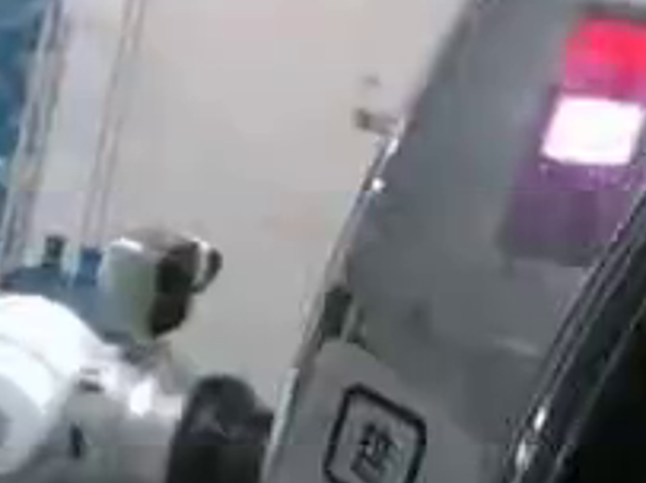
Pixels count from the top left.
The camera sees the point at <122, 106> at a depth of 328.8 centimetres.
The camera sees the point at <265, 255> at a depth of 333.8 centimetres.
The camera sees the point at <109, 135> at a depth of 328.3 centimetres.
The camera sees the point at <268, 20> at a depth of 334.6 centimetres.
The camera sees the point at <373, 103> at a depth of 339.2 centimetres.
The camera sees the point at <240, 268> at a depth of 332.6 centimetres.
